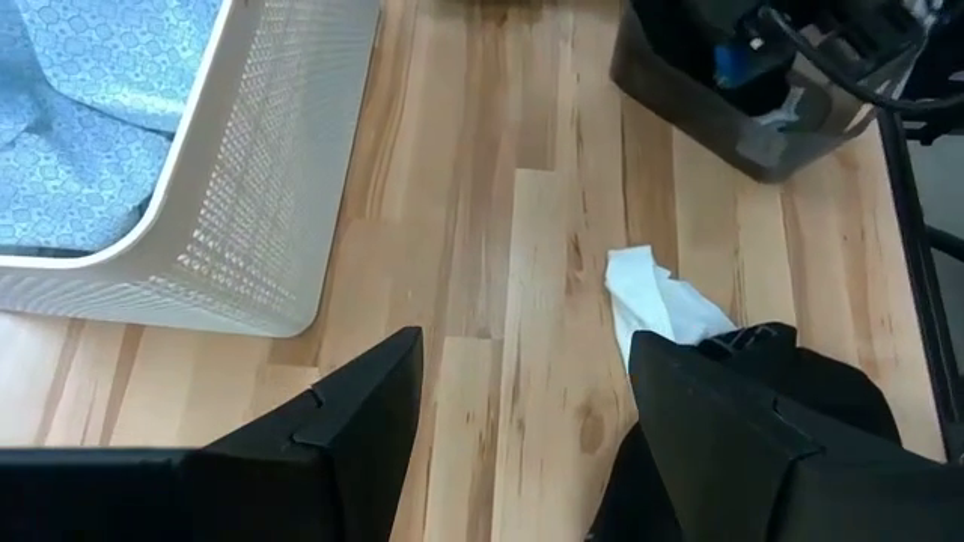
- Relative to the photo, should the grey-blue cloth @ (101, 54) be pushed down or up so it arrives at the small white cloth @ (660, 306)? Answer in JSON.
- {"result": "down"}
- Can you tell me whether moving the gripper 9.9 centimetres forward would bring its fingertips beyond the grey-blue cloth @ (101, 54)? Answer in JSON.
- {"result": false}
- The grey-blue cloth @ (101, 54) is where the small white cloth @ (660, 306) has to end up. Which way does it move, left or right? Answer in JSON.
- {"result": "left"}
